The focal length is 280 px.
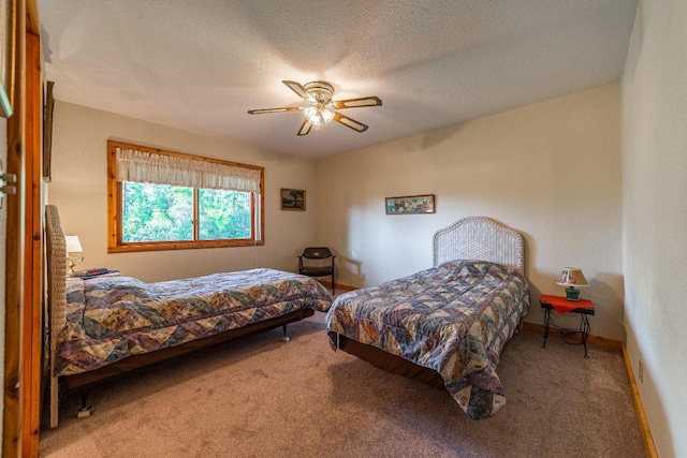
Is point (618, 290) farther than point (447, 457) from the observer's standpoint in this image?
Yes

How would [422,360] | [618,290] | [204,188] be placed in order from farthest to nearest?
1. [204,188]
2. [618,290]
3. [422,360]

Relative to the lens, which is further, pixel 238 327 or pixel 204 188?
pixel 204 188

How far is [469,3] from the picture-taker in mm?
1754

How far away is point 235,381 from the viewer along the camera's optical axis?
2.24m

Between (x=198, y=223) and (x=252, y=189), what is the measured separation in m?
1.00

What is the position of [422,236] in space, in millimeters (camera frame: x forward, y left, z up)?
(4223, -1179, -112)

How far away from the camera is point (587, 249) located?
2947mm

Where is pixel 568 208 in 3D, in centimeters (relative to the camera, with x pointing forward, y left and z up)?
(304, -242, 22)

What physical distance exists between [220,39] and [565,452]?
339 cm

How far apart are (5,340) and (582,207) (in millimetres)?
4116

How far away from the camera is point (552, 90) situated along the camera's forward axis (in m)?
2.91

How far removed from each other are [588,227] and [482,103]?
1731 millimetres

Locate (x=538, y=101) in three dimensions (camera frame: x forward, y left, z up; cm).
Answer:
(316, -218, 143)

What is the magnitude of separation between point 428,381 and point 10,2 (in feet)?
8.12

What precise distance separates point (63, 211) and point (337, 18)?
11.3ft

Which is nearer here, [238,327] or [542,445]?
[542,445]

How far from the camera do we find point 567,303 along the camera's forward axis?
9.02 ft

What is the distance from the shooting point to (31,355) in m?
1.46

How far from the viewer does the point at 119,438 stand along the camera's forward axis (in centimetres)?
167

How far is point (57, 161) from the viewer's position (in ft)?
10.0

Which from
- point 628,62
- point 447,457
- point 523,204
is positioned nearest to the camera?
point 447,457

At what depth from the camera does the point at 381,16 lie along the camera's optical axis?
6.08 ft
